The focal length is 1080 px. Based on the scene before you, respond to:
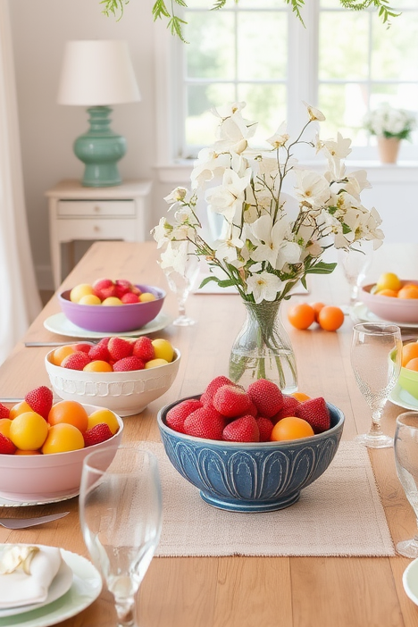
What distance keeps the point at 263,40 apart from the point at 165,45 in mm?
531

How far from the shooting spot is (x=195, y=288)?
9.32 ft

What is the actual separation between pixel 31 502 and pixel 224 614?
1.30ft

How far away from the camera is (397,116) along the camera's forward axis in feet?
18.9

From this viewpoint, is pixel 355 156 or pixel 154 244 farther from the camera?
pixel 355 156

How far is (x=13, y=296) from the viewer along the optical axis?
16.3ft

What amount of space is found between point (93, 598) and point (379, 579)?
1.18 feet

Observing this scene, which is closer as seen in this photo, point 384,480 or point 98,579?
point 98,579

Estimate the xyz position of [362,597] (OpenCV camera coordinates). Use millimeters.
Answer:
(186, 345, 1310)

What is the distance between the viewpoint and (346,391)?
2056mm

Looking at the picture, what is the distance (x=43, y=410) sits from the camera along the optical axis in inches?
63.1

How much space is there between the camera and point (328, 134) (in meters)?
5.95

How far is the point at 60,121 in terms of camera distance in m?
5.87

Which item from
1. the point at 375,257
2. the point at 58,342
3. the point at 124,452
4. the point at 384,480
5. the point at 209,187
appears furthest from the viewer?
the point at 209,187

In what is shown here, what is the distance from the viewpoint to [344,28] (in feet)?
19.1

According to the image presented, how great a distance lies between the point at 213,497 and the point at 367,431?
397 mm

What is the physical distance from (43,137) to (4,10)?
3.20ft

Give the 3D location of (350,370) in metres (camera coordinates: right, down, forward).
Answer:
(0.29, 0.12, 2.21)

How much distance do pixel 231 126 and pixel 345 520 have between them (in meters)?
0.65

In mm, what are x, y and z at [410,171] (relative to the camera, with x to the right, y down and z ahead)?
(1096, -770, 5842)

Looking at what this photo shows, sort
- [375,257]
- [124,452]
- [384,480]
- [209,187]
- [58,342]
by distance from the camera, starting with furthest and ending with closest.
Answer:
[209,187], [375,257], [58,342], [384,480], [124,452]

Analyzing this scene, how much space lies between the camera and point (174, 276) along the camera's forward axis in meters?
2.59

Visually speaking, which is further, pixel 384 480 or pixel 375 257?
pixel 375 257
